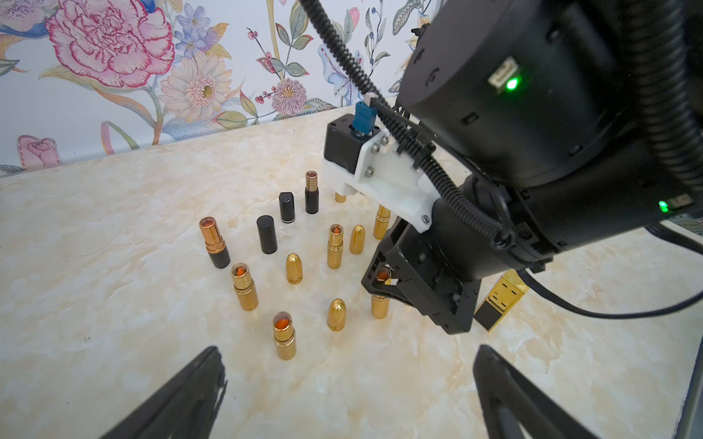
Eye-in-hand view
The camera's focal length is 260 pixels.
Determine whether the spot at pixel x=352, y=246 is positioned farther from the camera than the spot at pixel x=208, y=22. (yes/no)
No

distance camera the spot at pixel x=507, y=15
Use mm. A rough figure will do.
59 mm

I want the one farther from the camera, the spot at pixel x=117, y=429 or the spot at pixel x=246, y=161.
The spot at pixel x=246, y=161

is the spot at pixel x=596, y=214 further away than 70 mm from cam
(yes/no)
Yes

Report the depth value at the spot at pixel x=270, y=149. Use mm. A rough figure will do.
506 mm

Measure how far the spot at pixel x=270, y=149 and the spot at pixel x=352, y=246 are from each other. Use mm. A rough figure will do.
281 mm

